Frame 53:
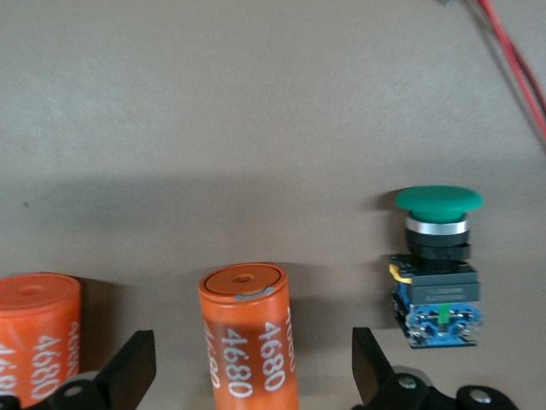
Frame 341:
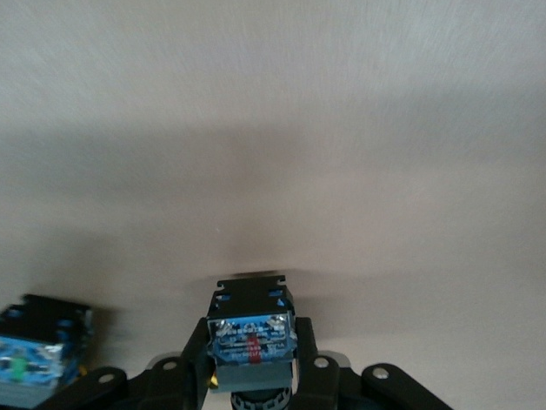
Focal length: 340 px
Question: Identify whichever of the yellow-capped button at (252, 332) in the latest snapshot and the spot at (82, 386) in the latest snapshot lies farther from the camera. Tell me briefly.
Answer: The yellow-capped button at (252, 332) in the latest snapshot lies farther out.

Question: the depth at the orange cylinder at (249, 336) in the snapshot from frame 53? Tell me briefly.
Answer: Roughly 153 millimetres.

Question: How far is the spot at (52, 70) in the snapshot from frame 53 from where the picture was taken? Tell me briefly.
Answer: I'd estimate 177 millimetres.

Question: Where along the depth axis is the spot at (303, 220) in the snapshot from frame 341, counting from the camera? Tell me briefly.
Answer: Depth: 156 millimetres.

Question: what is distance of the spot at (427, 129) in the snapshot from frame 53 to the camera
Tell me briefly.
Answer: It's roughly 173 millimetres from the lens.

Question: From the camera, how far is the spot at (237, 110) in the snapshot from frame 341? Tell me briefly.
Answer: I'd say 139 millimetres.

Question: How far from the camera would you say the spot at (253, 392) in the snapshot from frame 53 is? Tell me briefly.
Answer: Close to 158 millimetres.

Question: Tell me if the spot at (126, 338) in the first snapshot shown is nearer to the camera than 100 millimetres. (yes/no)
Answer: No

